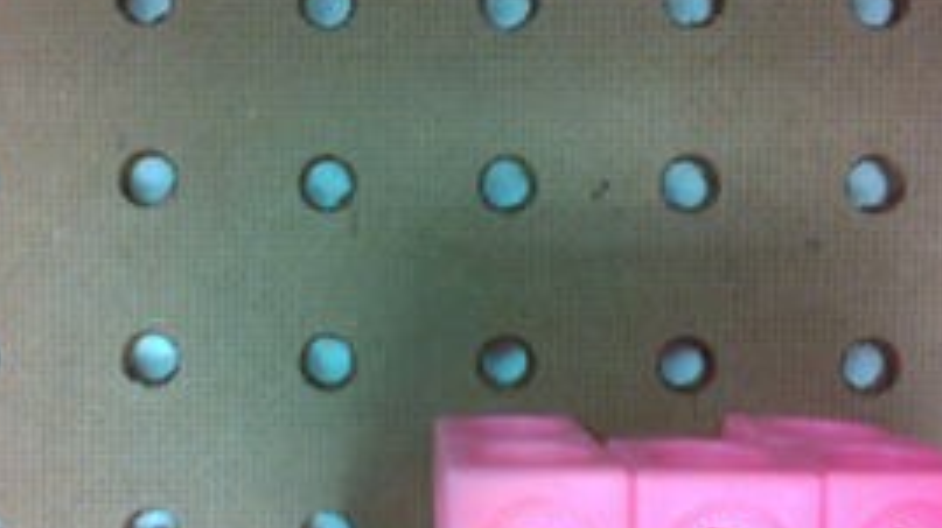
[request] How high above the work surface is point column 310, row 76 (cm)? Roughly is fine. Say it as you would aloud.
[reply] zero centimetres
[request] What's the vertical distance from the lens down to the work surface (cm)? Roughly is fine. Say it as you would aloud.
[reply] fourteen centimetres
